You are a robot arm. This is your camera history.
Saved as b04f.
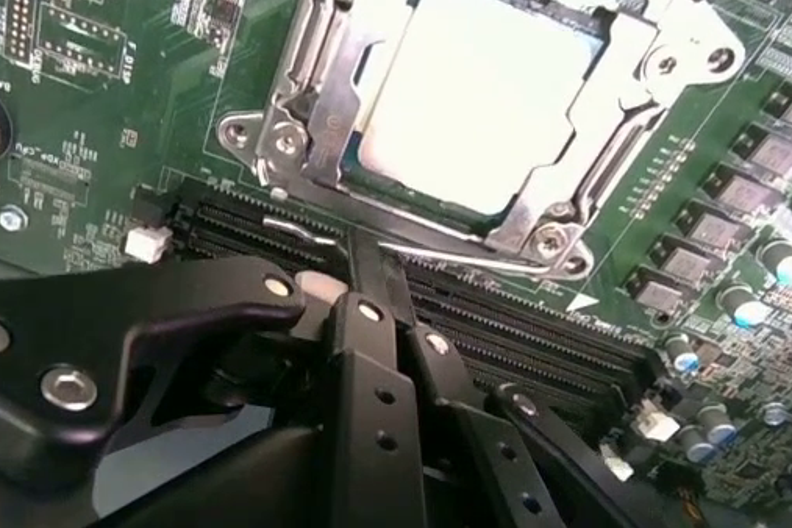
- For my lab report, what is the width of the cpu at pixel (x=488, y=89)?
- 4.4cm.
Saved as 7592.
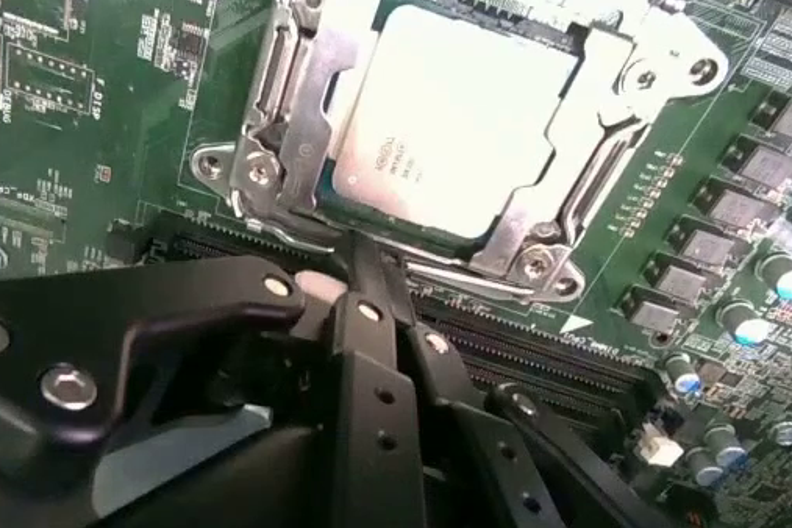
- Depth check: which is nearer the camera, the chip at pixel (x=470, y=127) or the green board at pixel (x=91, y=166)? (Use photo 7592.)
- The chip.
